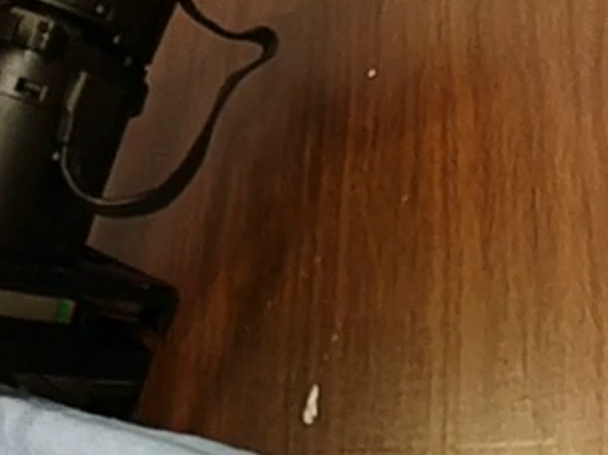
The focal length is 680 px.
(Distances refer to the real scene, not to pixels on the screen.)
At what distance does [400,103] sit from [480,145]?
30 mm

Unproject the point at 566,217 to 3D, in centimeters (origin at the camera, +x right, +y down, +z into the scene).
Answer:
(6.3, -0.3, 15.5)

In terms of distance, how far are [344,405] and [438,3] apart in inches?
5.06

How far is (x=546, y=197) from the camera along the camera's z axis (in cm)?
16.0

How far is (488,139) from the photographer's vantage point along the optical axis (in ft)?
0.573

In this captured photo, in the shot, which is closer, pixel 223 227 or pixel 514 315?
pixel 514 315

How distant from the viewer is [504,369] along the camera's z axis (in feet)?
0.478

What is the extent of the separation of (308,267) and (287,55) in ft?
0.267

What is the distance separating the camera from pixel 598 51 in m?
0.172

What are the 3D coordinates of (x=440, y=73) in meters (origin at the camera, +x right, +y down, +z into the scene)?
(0.039, -0.046, 0.192)

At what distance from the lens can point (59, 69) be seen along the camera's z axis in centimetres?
14.4

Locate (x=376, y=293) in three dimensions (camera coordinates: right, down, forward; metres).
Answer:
(0.018, 0.017, 0.169)

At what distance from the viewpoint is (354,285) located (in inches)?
6.81

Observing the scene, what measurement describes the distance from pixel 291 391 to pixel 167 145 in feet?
0.343

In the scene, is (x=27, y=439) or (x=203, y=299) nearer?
(x=27, y=439)

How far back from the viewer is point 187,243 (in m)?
0.206

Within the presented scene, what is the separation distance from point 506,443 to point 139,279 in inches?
4.18

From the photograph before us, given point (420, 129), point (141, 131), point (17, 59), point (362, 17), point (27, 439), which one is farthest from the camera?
point (141, 131)

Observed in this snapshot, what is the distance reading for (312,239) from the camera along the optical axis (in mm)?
186

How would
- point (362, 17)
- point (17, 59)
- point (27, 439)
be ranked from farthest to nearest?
1. point (362, 17)
2. point (27, 439)
3. point (17, 59)

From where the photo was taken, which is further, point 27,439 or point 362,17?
point 362,17

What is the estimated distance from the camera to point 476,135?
0.177 m
